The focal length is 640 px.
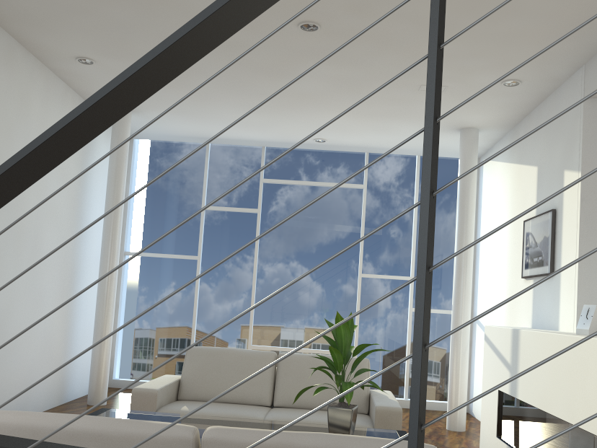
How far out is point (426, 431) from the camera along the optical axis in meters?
4.79

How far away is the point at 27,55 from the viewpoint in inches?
163

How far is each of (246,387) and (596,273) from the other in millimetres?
2262

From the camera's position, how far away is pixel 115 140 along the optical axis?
17.2ft

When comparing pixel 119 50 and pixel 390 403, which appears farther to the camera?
pixel 119 50

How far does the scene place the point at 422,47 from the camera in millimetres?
3697

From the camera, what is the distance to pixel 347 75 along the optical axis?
421 centimetres

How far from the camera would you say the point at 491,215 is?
557cm

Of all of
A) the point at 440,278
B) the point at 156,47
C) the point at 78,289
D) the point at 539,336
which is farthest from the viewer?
the point at 440,278

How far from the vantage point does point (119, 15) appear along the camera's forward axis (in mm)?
3545

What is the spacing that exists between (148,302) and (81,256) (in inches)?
42.8

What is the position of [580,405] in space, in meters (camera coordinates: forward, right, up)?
(2.71, 1.21, -0.78)

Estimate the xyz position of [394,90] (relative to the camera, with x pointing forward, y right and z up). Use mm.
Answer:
(4434, 656, 914)

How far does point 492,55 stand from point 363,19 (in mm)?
857

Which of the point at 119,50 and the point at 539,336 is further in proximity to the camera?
the point at 119,50

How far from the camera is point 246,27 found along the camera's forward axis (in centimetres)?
359

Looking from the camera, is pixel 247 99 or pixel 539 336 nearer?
pixel 539 336

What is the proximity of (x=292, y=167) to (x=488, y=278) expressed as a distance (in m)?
2.12

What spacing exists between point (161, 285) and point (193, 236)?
1.84ft

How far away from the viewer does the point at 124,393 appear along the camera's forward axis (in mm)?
5685

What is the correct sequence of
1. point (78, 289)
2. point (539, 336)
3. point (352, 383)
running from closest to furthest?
point (352, 383)
point (539, 336)
point (78, 289)

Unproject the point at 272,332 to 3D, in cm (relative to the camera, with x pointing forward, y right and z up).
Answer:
(607, -25, -103)

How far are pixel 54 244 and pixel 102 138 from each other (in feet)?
4.10
